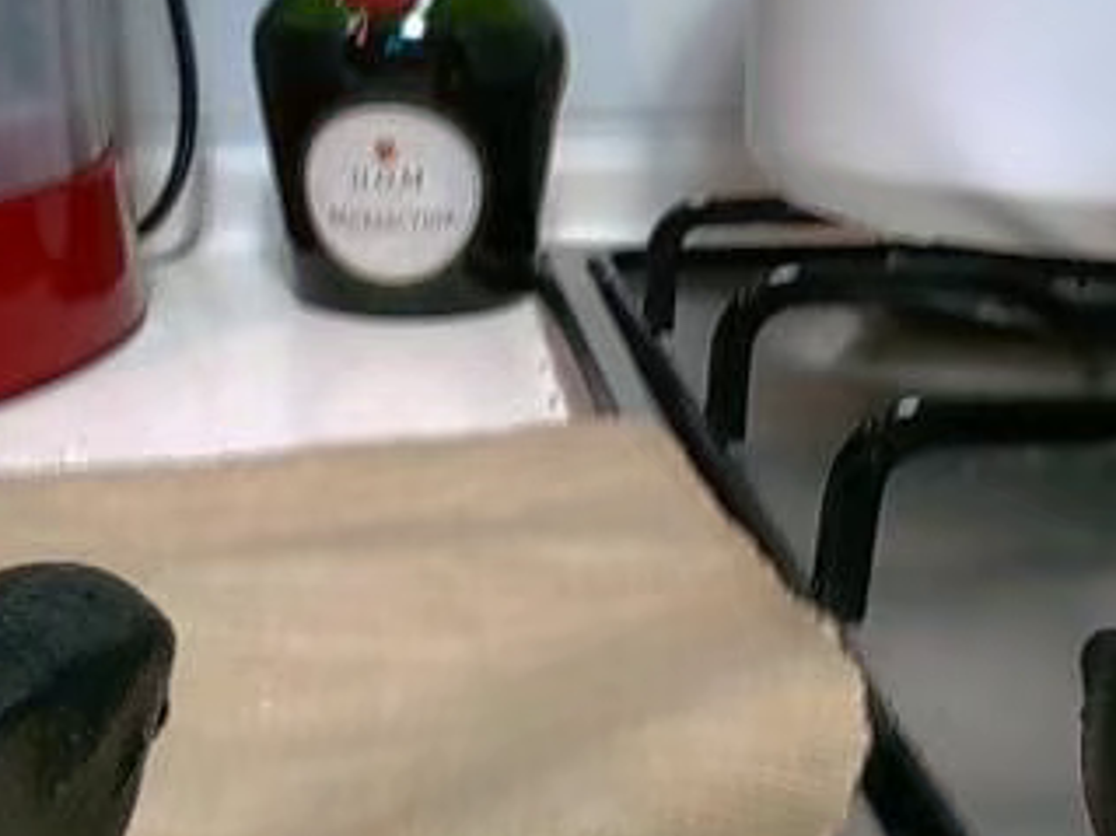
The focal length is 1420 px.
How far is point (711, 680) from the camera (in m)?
0.200
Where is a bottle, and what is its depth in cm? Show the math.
Location: (411, 50)
Opposite edges: (267, 6), (551, 6)
Size in pixels = 551 - 267 = 284 px
True size ≈ 8.9 cm
Distance from the camera = focal length * true size / size in pixels = 1420 * 8.9 / 284 = 44.5 cm
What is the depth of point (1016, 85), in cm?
32.3
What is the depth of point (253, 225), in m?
0.545
